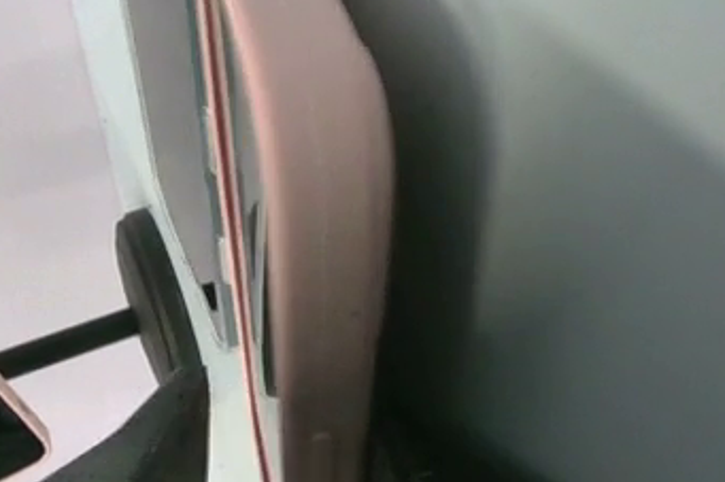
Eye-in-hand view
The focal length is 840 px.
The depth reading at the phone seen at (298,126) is 8.1 cm.
